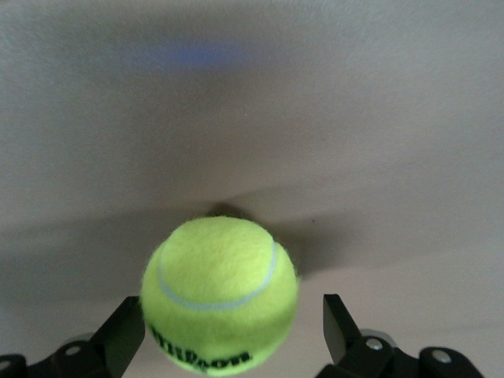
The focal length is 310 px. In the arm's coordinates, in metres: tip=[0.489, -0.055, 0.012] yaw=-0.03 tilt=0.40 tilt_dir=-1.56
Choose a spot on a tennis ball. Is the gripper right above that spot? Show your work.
Tennis ball: pixel (221, 293)
Where the gripper would land: (234, 276)
Offset right in the image ≈ -0.001 m
Offset up in the image ≈ 0.045 m (as if seen from straight overhead; perspective puts the point's pixel below the landing spot)
Image right, in the arm's axes = (cos(yaw), sin(yaw)) = (cos(-0.03), sin(-0.03)) = (1.000, -0.030)
Image up, in the arm's axes = (-sin(yaw), cos(yaw)) = (0.030, 1.000)
Move = offset right · image right + offset up · image up = -0.001 · (1.000, -0.030) + 0.045 · (0.030, 1.000) = (0.000, 0.045) m
New position = tip + move = (0.489, -0.055) + (0.000, 0.045) = (0.489, -0.010) m
Length of the move = √(0.000² + 0.045²) = 0.045 m
Lined up (within 0.02 m)? 0.045 ≥ 0.02, so no
